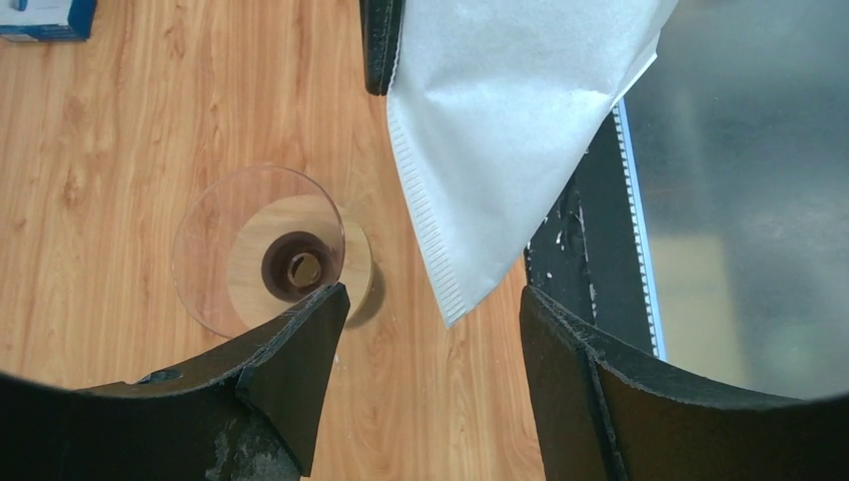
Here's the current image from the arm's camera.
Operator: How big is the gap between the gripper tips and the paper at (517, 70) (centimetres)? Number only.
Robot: 8.1
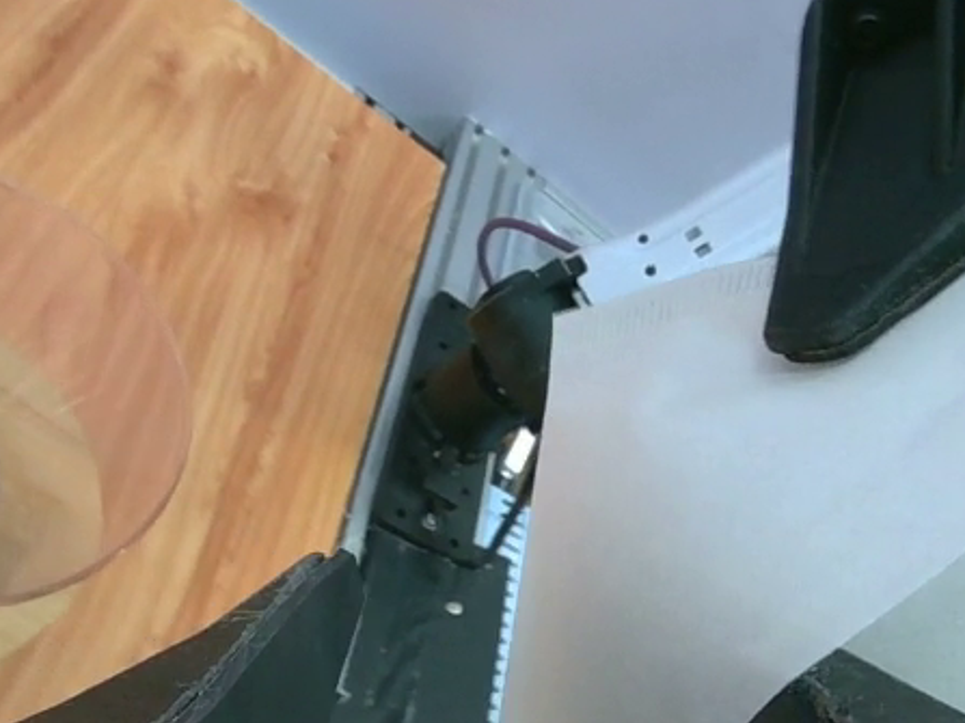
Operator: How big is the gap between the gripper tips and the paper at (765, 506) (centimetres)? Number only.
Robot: 4.3
